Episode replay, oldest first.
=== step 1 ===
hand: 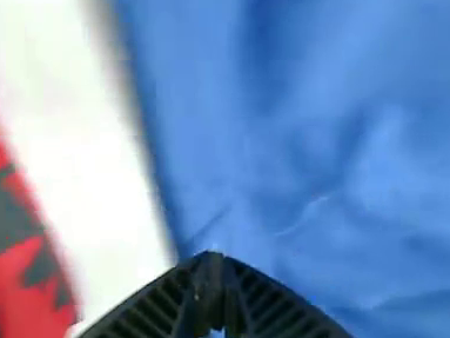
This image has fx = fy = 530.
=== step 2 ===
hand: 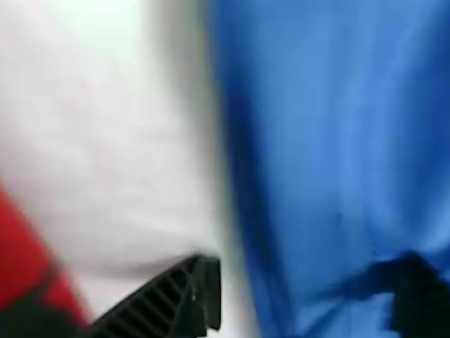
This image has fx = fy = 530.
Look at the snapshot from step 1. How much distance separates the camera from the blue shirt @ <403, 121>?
154 mm
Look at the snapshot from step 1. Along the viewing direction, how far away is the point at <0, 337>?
151 mm
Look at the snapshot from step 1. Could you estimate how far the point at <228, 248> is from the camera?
170 mm
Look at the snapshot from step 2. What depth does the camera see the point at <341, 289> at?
134 mm
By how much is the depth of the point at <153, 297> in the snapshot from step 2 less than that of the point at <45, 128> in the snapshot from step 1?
36 mm
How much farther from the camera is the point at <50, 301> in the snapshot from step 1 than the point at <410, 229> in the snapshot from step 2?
30 mm
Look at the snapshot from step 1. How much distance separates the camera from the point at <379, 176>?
159 mm
